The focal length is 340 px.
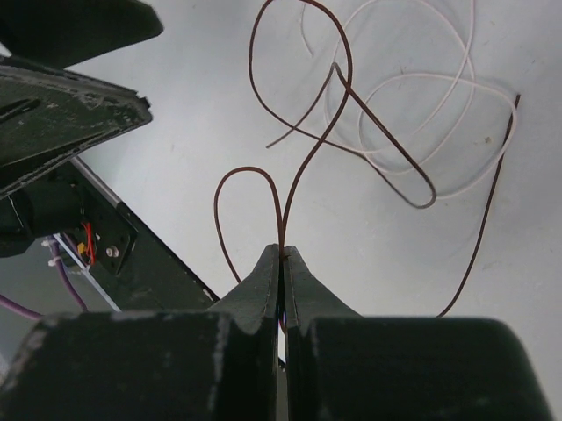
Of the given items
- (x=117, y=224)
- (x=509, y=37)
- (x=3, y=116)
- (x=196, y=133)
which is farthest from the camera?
(x=117, y=224)

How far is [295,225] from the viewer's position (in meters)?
0.286

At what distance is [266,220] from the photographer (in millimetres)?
299

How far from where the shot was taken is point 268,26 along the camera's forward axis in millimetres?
266

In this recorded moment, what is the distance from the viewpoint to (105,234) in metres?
0.398

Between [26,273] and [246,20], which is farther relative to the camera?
[26,273]

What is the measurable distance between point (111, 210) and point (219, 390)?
40.3 centimetres

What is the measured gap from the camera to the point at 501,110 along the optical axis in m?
0.204

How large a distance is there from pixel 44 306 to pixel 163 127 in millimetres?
372

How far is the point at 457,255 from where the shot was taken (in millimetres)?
231

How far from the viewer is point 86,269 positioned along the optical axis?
43.7cm

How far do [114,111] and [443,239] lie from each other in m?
0.209

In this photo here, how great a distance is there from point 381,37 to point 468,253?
15.6cm

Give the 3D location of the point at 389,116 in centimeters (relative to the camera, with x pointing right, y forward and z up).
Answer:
(7.2, 23.6, 6.7)

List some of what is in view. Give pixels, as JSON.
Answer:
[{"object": "brown cable", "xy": [282, 223]}]

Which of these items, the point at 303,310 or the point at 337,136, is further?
the point at 337,136

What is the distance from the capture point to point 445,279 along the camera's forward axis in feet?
0.777

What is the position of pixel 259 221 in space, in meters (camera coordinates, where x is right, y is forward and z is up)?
(-0.022, 0.302, -0.008)
